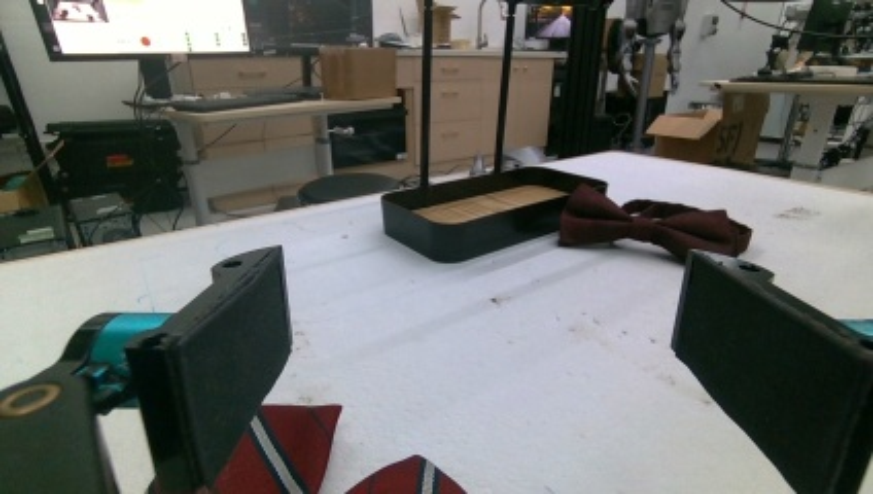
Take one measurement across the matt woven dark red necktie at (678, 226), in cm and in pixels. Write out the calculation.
Real size ≈ 14.0 cm
Edges: (563, 213), (749, 234)
Size in the image = √((749 − 563)² + (234 − 213)²) = 187 px
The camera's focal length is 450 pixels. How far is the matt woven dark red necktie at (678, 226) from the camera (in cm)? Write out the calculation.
Distance from the camera = focal length × real size / size in the image = 450 × 14.0 / 187 = 33.7 cm
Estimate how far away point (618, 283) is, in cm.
29.6
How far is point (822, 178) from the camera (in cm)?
180.2
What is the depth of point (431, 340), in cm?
23.6
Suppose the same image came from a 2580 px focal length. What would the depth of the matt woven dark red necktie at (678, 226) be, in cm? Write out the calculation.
Distance from the camera = focal length × real size / size in the image = 2580 × 14.0 / 187 = 193.2 cm
